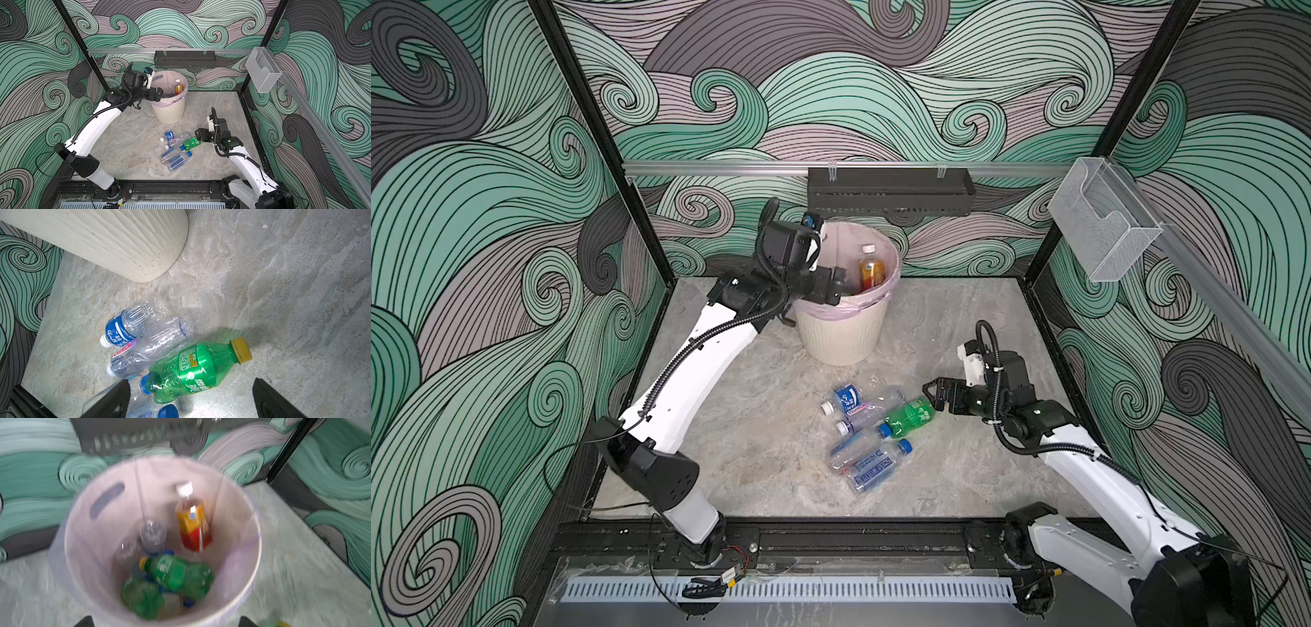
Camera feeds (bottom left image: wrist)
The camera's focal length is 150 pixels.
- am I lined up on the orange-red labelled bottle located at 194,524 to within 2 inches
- No
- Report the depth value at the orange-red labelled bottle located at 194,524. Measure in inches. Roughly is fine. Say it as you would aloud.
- Twelve inches
